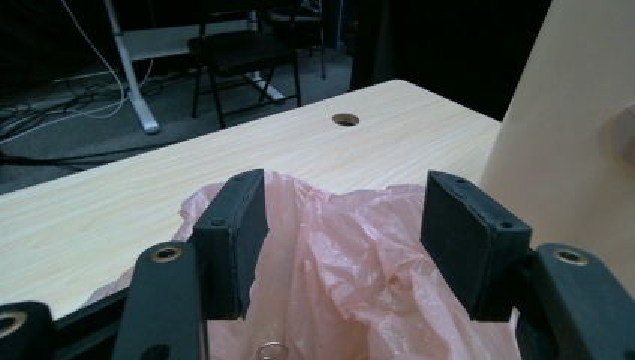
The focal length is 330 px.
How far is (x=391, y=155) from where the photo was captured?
51.1 cm

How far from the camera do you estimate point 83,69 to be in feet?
6.114

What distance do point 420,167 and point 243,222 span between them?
1.458 feet

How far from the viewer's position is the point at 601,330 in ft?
0.163

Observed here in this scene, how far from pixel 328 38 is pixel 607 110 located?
2567mm

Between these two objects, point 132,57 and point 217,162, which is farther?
point 132,57

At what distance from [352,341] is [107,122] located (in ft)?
6.342

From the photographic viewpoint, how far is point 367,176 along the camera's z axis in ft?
1.524

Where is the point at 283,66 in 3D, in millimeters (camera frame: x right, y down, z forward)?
(-244, -829, 2367)

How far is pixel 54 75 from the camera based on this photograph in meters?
1.796

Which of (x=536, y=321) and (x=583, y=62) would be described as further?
(x=583, y=62)

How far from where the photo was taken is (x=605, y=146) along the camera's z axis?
0.144 metres

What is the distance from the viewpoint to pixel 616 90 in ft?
0.442

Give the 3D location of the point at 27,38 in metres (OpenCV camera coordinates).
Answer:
(-1.471, -0.723, 1.642)

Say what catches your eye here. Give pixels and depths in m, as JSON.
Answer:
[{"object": "bag", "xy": [352, 254], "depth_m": 0.212}]

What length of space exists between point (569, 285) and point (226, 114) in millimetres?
1771

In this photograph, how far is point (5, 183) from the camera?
130.5cm

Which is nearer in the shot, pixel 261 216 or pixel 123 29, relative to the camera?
pixel 261 216
